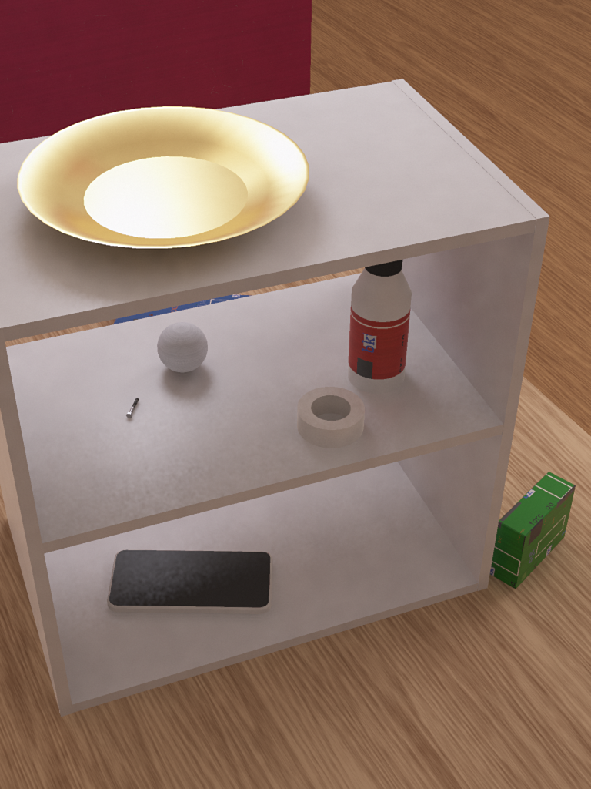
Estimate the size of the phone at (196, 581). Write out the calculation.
True size ≈ 14.6 cm
Edge pixels: (110, 580), (271, 582)
Size in the image = √((271 − 110)² + (582 − 580)²) = 161 px
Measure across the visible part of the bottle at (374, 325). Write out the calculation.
True size ≈ 4.7 cm
Edge pixels: (350, 324), (408, 327)
Size in the image = √((408 − 350)² + (327 − 324)²) = 58 px
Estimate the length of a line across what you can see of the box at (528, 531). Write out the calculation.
True size ≈ 11.2 cm
Edge pixels: (490, 573), (572, 484)
Size in the image = √((572 − 490)² + (573 − 484)²) = 121 px
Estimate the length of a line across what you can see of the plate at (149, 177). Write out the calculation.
True size ≈ 20.4 cm
Edge pixels: (18, 177), (308, 177)
Size in the image = 308 − 18 = 290 px
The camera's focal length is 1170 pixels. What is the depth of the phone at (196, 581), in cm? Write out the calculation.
Distance = focal length × true size / size in the image = 1170 × 14.6 / 161 = 106.1 cm
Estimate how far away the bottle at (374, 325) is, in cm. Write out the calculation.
Distance = focal length × true size / size in the image = 1170 × 4.7 / 58 = 94.8 cm
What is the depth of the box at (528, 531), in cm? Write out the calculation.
Distance = focal length × true size / size in the image = 1170 × 11.2 / 121 = 108.3 cm
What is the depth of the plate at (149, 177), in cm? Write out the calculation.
Distance = focal length × true size / size in the image = 1170 × 20.4 / 290 = 82.3 cm
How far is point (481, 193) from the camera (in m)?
0.85
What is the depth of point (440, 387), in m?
0.98
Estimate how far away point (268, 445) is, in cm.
92.4
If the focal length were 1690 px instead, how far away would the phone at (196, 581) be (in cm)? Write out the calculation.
Distance = focal length × true size / size in the image = 1690 × 14.6 / 161 = 153.3 cm
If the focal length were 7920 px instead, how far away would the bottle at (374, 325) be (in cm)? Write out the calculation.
Distance = focal length × true size / size in the image = 7920 × 4.7 / 58 = 641.8 cm
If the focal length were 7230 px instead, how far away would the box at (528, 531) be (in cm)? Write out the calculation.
Distance = focal length × true size / size in the image = 7230 × 11.2 / 121 = 669.2 cm
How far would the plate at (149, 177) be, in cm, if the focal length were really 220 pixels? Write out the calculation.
Distance = focal length × true size / size in the image = 220 × 20.4 / 290 = 15.5 cm
